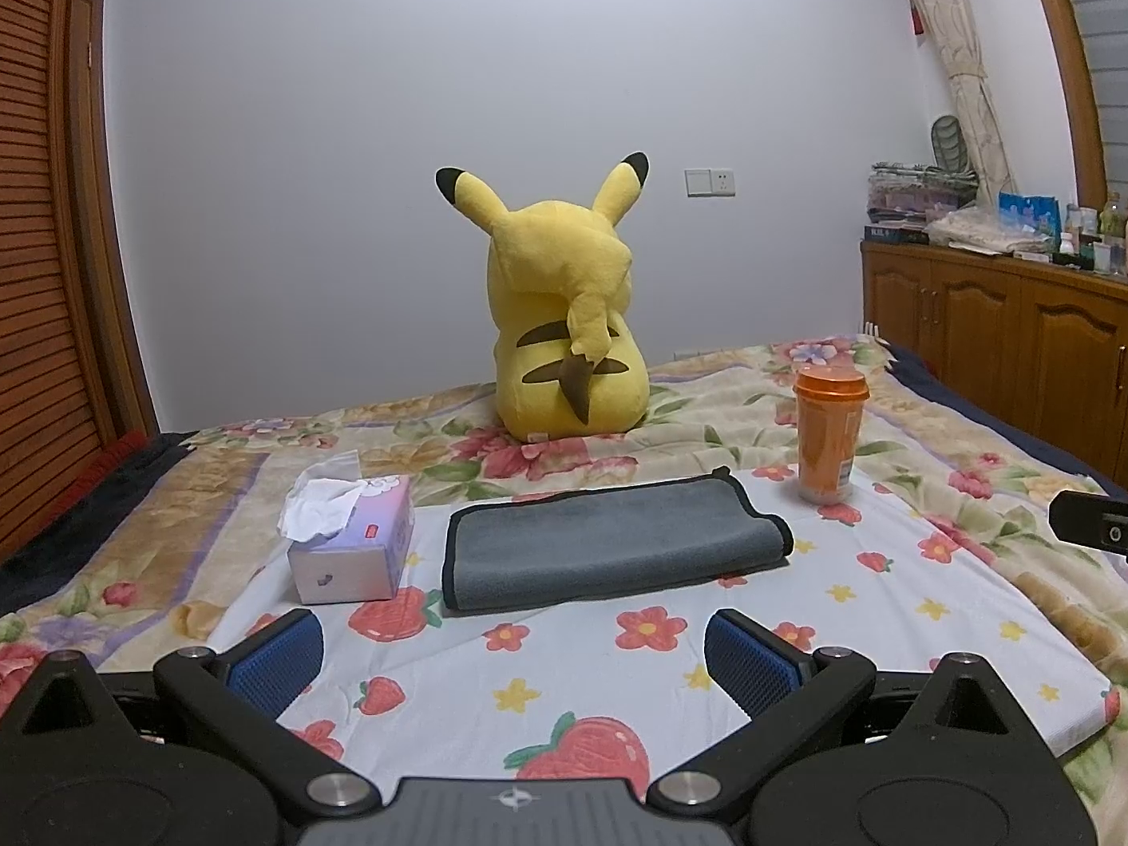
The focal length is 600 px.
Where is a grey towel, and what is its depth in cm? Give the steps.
Position in the image: (613, 544)
Endpoints: (443, 567), (780, 516)
Size in the image = sqrt((780 - 443)**2 + (567 - 516)**2) = 341 px
True size ~ 30.0 cm
Distance = focal length * true size / size in the image = 600 * 30.0 / 341 = 52.8 cm
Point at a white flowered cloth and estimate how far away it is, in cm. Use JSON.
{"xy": [912, 628], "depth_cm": 36.7}
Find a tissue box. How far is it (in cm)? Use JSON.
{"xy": [354, 544], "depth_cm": 48.5}
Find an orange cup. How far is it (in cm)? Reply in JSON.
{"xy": [829, 436], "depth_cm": 54.2}
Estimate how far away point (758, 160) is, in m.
1.650
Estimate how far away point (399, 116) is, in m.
1.540
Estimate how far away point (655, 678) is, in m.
0.376
